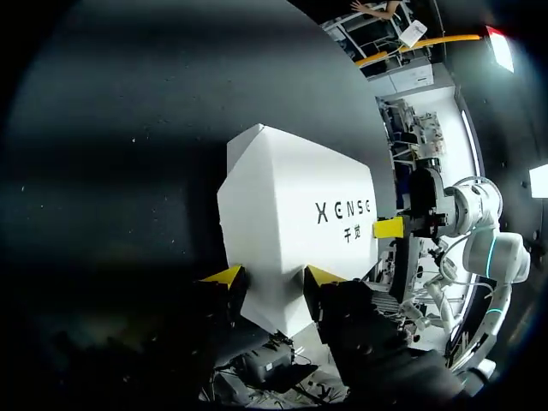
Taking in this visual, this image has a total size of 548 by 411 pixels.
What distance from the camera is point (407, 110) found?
3180 millimetres

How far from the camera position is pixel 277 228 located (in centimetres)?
10.2

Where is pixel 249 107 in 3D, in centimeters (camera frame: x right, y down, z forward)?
(-2.4, -8.7, 15.1)

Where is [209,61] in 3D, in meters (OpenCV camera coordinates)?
(-0.061, -0.130, 0.122)

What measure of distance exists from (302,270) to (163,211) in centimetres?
9.7

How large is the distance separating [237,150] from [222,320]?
10.3 centimetres

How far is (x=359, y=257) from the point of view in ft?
0.56

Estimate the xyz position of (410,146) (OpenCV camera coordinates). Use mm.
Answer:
(3123, -1260, 3190)

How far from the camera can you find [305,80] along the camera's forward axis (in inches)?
8.77

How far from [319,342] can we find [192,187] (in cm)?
214.1

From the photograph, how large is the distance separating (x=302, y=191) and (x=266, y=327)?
0.10 metres

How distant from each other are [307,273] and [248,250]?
40 millimetres

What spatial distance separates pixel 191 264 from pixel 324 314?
88 mm

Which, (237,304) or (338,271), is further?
(338,271)

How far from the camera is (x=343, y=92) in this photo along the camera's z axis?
12.85 inches

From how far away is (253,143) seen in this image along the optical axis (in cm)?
10.8

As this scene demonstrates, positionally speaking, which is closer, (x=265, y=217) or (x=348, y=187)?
(x=265, y=217)

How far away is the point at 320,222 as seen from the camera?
0.13 metres

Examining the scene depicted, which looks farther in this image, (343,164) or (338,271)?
(343,164)

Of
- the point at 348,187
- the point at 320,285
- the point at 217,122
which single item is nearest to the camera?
the point at 320,285

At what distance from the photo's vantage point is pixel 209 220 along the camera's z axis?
11.9cm

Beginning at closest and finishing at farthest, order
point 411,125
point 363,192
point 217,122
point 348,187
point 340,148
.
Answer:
point 217,122 → point 348,187 → point 363,192 → point 340,148 → point 411,125

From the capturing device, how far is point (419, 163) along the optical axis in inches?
123.77
